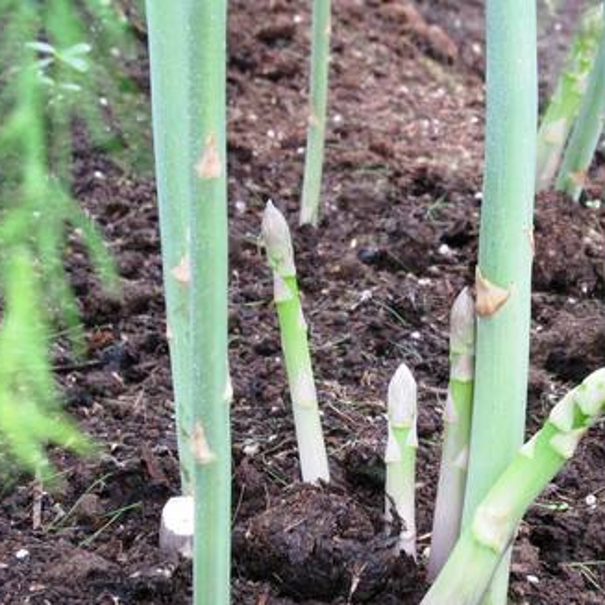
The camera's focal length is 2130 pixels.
- the young asparagus sprout located at (456, 430) to the thin green stem located at (296, 350) dist (millimetres): 87
- the spot at pixel (494, 433)–the spot at pixel (12, 533) distance (millimetres): 231
- measured depth of the thin green stem located at (296, 350) (millimetres): 848
- depth of the spot at pixel (12, 533) (millimetres): 881
- range the spot at pixel (8, 467) to the spot at pixel (300, 533) (millimetres): 162
- distance from camera to the young asparagus sprout located at (456, 430) (millimetres): 796
- viewer distance to the spot at pixel (494, 433) (millimetres): 771
